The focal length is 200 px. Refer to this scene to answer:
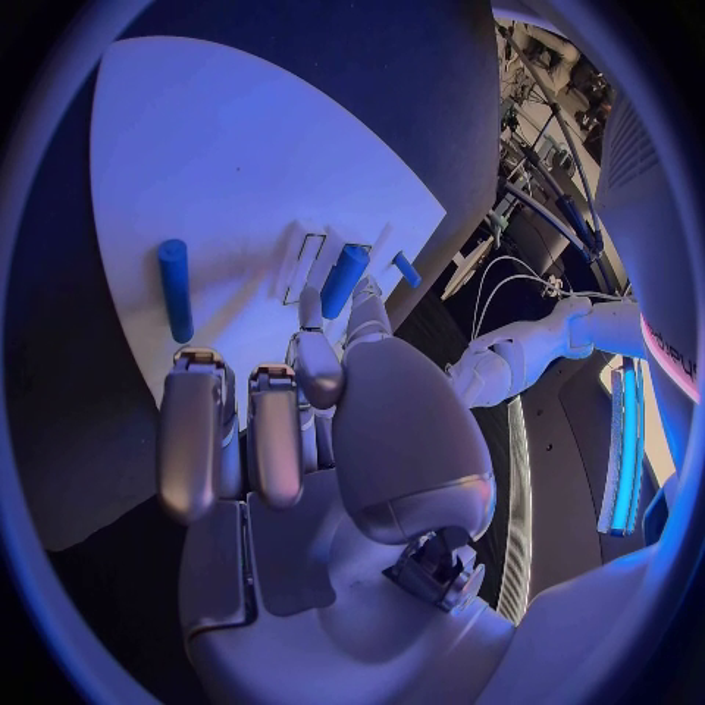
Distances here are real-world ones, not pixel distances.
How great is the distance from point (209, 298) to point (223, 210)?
0.049 m

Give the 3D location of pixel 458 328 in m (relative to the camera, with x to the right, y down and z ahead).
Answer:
(1.538, -0.265, 2.461)

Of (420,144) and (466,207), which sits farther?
(466,207)

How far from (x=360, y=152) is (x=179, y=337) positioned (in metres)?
0.145

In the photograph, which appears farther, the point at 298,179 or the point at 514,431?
the point at 514,431

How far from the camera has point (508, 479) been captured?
1530 mm

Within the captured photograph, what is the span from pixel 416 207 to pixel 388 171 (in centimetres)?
8.7

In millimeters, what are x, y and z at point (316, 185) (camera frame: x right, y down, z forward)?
(-19, -83, 105)

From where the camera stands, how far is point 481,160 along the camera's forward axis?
0.214 meters

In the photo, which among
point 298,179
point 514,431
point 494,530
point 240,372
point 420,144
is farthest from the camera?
point 514,431

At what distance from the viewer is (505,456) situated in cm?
172.8

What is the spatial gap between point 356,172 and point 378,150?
0.073ft

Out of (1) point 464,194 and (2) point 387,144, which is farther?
(1) point 464,194

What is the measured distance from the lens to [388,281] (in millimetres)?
304

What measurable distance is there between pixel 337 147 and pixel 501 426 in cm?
287.8

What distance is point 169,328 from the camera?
9.6cm

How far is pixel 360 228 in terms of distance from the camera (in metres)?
0.165

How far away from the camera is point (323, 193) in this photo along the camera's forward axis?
0.113 meters

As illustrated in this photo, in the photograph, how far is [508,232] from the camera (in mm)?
1015

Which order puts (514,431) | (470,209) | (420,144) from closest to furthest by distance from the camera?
(420,144)
(470,209)
(514,431)

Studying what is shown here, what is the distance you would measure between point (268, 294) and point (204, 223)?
73 millimetres

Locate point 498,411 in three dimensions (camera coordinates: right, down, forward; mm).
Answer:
(2018, 639, 2136)

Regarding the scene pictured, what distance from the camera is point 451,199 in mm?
253
